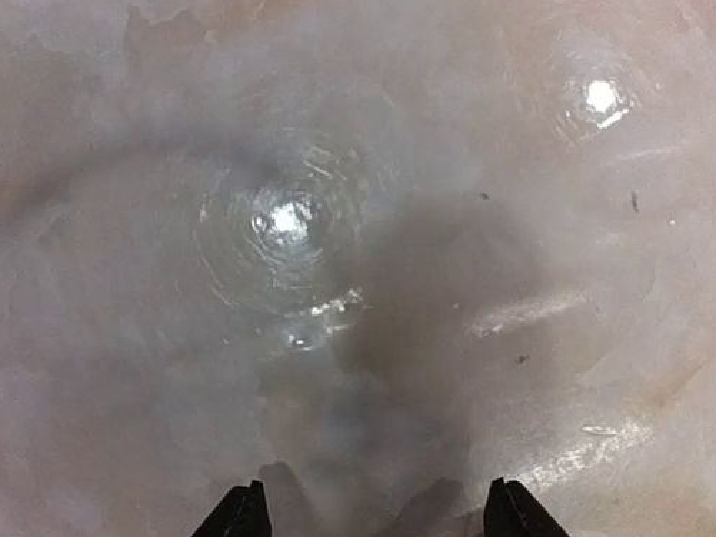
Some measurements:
(1) Looking at this photo, what's the depth of pixel [560, 90]? Roughly is fine.
Solution: 0.11 meters
(2) depth from camera for pixel [453, 450]
Roughly is fine.
Solution: 0.11 meters
(3) What distance is pixel [380, 344] from the camera at? Roughly is fine.
Solution: 0.11 meters
(4) how far away is pixel [673, 390] from the camera in this shot
Roughly is fine.
Solution: 0.11 meters
(5) How far is pixel [72, 266] from me, looking through this camera? Roughly is fine.
Solution: 0.11 meters
